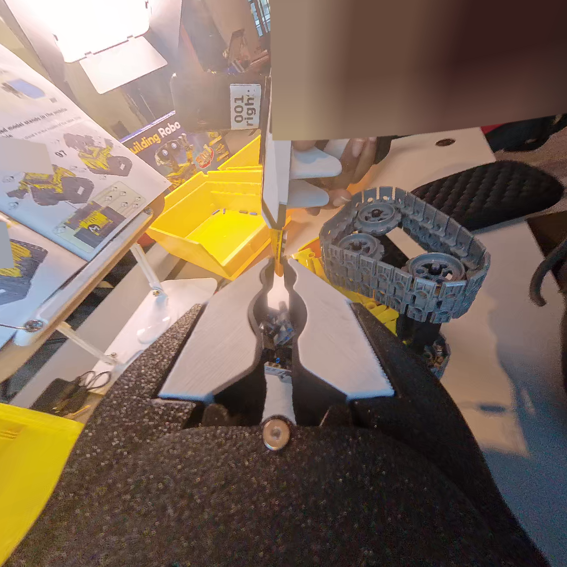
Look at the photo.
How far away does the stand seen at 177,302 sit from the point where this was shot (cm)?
Estimated at 43.9 centimetres.
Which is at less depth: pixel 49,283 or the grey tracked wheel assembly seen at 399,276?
It looks like the grey tracked wheel assembly seen at 399,276 is nearer.
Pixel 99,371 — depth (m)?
The camera is 0.384 metres from pixel 99,371.
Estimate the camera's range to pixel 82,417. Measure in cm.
About 34.1 centimetres.
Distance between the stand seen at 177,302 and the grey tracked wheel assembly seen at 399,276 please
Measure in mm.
Roughly 399 millimetres.
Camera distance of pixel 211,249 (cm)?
Looks like 53.0 centimetres.
